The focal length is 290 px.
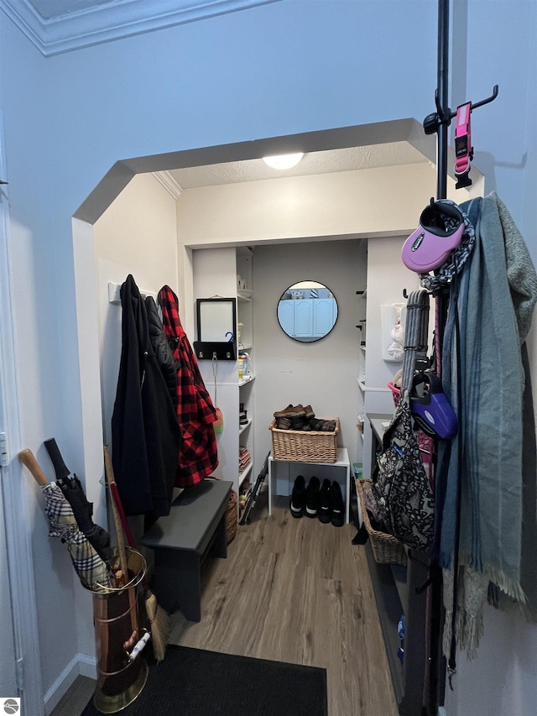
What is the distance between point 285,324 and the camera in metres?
2.49

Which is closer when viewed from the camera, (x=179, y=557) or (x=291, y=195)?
(x=179, y=557)

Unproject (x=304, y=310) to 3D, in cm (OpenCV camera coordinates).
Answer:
(31, -40, 246)

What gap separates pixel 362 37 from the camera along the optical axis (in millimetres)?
801

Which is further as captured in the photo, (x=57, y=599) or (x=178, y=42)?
(x=57, y=599)

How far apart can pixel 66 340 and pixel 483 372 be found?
4.44ft

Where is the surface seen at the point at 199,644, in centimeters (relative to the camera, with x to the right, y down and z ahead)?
(-33, 136, 136)

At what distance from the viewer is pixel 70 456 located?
3.75 ft

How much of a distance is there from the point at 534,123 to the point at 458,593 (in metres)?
1.11

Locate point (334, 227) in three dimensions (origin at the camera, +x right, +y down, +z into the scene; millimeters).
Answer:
(423, -835, 1841)

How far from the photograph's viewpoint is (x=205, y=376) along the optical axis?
7.27 ft

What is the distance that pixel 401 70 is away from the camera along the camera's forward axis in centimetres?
79

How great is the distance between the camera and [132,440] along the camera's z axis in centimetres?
128

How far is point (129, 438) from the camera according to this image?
1280 mm

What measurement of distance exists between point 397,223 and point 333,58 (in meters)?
1.13

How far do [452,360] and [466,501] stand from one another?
1.06 ft

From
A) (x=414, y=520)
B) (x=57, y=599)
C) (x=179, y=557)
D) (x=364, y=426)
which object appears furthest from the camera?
(x=364, y=426)

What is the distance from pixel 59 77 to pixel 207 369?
1.64 metres

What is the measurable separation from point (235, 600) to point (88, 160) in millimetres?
2181

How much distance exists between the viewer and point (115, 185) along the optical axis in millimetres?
1105

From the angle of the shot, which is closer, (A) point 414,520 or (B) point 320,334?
(A) point 414,520

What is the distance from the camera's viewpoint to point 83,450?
113 cm

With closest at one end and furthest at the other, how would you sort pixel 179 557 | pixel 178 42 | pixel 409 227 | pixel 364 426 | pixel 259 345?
pixel 178 42 < pixel 179 557 < pixel 409 227 < pixel 364 426 < pixel 259 345
